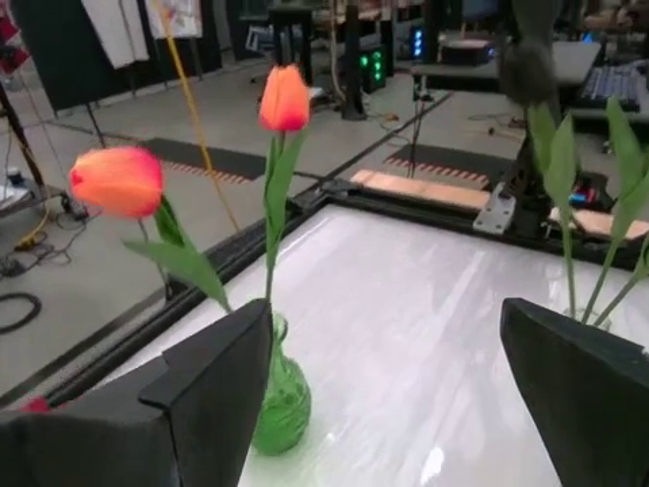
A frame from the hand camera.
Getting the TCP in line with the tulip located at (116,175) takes 0.125 m left and 0.015 m up.
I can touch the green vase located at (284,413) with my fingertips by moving 0.065 m left, 0.209 m down and 0.211 m forward.
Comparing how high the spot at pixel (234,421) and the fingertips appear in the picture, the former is lower.
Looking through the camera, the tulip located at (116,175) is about 0.216 m away.
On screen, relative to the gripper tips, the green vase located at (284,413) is lower.
